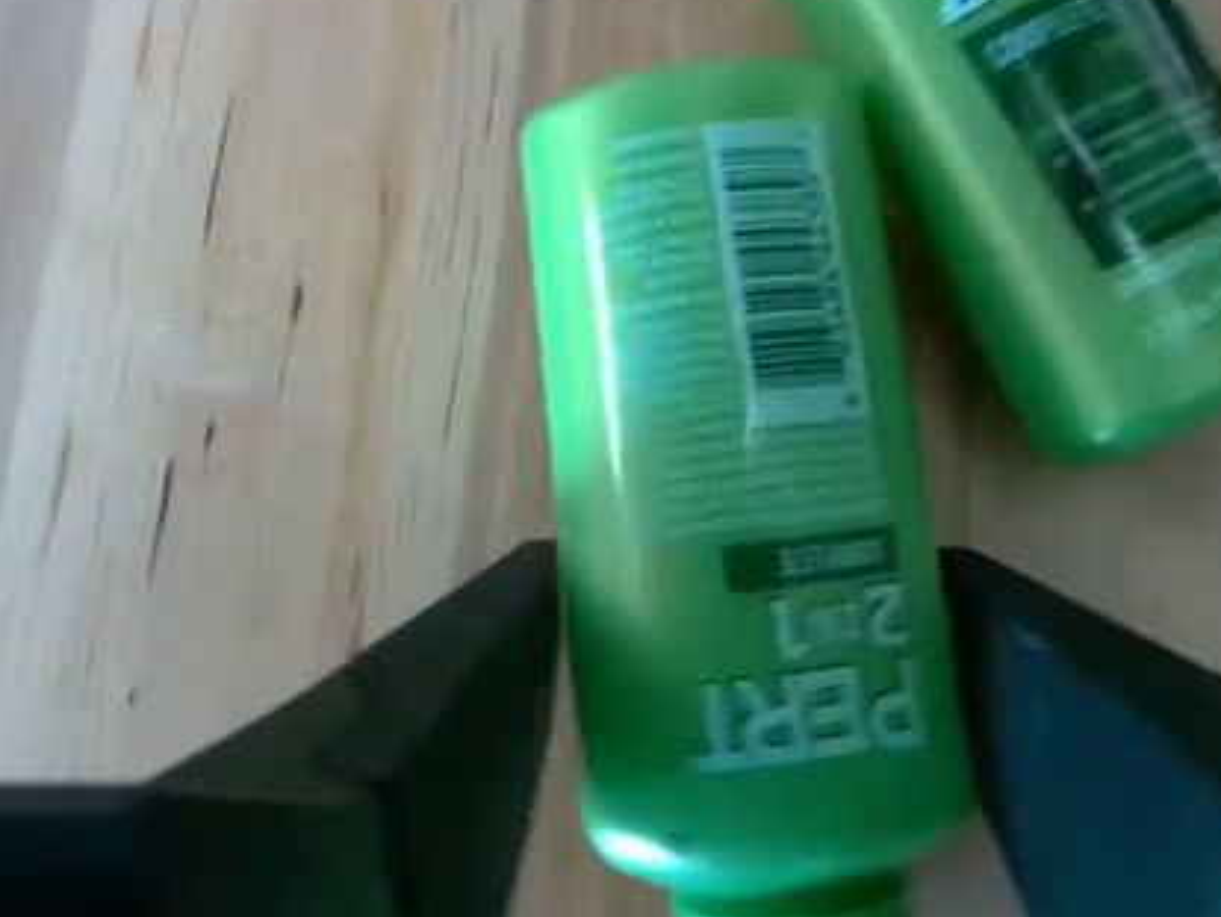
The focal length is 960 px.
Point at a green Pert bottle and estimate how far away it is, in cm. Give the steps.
Location: (780, 785)
Edge pixels: (562, 525), (920, 492)
Span in the image = √((920 − 562)² + (525 − 492)²) = 360 px
Actual span ≈ 3.3 cm
Distance = focal length × actual span / span in the image = 960 × 3.3 / 360 = 8.8 cm
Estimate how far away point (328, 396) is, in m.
0.118
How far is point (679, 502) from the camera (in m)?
0.085
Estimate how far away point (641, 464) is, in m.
0.086
